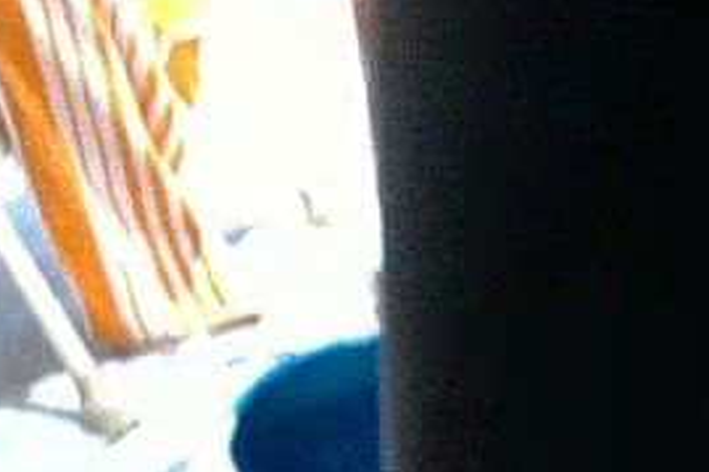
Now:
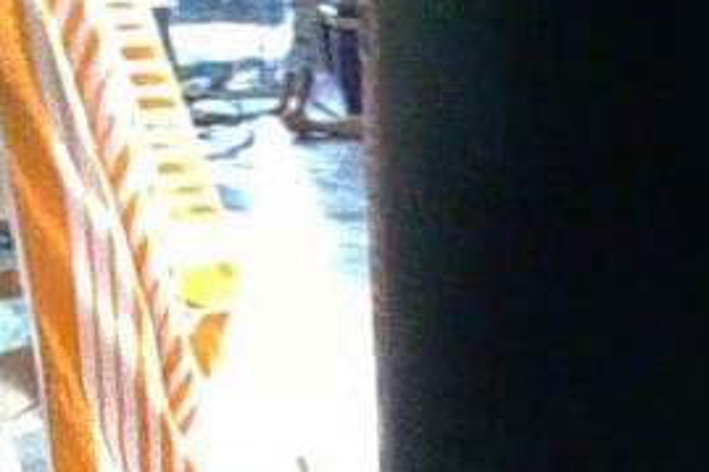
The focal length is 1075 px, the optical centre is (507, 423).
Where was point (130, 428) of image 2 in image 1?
[116, 172]
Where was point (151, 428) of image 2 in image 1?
[138, 170]
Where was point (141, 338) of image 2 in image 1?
[109, 71]
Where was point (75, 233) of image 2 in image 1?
out of view
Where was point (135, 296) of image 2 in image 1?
[95, 24]
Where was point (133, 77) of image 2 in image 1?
out of view
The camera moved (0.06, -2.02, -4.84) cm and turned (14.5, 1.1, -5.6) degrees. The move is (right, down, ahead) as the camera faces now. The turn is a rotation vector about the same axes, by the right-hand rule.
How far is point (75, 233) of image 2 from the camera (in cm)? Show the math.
In image 1: out of view, so can't triangulate
Depth by eye ≈ 126.5 cm
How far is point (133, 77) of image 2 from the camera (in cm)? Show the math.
In image 1: out of view, so can't triangulate
Depth by eye ≈ 133.8 cm
